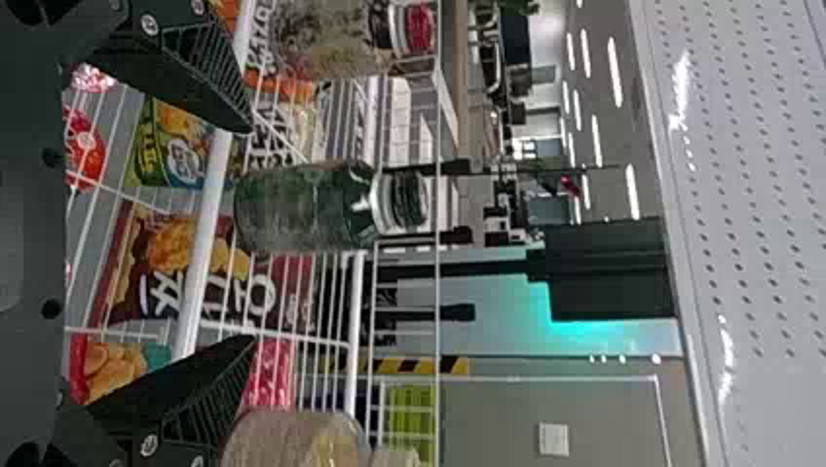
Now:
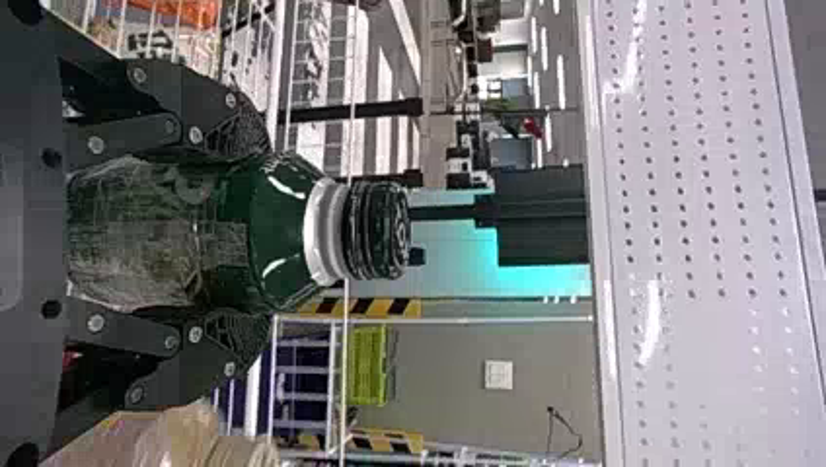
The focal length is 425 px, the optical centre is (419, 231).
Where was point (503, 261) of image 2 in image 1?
[557, 316]
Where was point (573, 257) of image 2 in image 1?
[634, 311]
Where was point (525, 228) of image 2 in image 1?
[579, 282]
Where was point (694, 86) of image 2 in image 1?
[762, 136]
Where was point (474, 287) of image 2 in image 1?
[525, 343]
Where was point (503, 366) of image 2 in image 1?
[558, 430]
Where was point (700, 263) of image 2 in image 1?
[790, 302]
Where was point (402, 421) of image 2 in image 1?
out of view
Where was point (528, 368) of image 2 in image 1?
[584, 433]
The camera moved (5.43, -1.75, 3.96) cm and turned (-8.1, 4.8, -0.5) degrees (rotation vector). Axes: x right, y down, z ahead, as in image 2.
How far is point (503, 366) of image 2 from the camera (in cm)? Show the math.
Match in image 1: (558, 430)
Lens distortion: small
With the camera's turn undone = (558, 430) rotated by (8.1, -4.8, 0.5) degrees = (512, 358)
Parallax in x = 512 − 503 = 9 px, too small to triangulate
Depth by eye ≈ 196.9 cm
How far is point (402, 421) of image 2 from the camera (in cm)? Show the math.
Match in image 1: out of view, so can't triangulate
Depth by eye ≈ 201.5 cm
